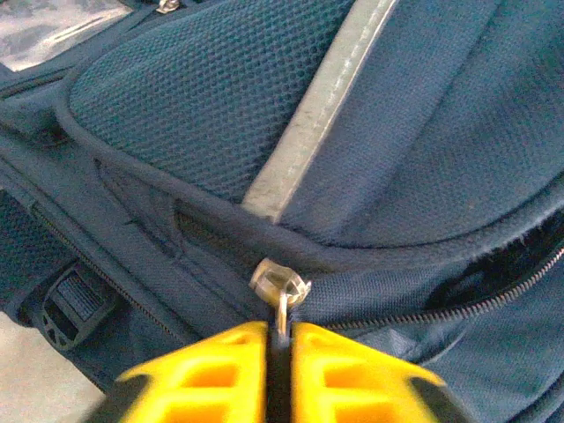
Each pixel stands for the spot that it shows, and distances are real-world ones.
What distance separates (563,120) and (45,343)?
0.868ft

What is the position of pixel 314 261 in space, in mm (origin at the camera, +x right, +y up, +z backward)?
(9, -12, -86)

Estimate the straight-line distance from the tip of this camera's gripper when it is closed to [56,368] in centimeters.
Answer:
17.9

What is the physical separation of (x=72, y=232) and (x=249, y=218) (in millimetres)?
82

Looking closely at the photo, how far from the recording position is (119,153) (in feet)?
0.34

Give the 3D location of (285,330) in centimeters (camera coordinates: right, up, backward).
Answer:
(0.2, -2.7, -8.1)

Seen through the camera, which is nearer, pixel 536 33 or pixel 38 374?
pixel 536 33

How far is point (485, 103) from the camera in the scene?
9.1 centimetres

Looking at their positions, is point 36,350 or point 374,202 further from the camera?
point 36,350

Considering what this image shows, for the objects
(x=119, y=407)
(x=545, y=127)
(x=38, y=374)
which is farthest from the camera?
(x=38, y=374)

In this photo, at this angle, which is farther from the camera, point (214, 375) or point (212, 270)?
point (212, 270)

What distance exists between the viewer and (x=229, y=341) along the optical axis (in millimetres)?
80

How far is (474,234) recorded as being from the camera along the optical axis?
0.08m

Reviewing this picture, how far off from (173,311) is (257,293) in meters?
0.04

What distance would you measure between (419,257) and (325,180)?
0.100ft

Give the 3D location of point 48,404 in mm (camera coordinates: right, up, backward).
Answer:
(-130, -109, -195)

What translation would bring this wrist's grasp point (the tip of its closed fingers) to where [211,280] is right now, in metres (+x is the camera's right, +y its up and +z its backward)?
(-0.021, 0.014, -0.013)

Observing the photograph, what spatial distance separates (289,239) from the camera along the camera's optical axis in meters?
0.09

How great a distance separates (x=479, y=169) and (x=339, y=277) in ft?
0.15

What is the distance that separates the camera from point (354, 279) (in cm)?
9.4

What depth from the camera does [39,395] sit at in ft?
0.65

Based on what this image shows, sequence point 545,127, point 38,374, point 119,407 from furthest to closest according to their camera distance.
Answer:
1. point 38,374
2. point 545,127
3. point 119,407

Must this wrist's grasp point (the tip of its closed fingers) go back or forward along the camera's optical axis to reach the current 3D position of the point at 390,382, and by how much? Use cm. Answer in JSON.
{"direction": "back", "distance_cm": 3.1}

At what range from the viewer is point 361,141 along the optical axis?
3.56 inches

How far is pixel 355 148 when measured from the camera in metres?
0.09

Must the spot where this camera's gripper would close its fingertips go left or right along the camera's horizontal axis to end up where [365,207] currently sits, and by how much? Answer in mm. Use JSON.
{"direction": "right", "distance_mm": 23}
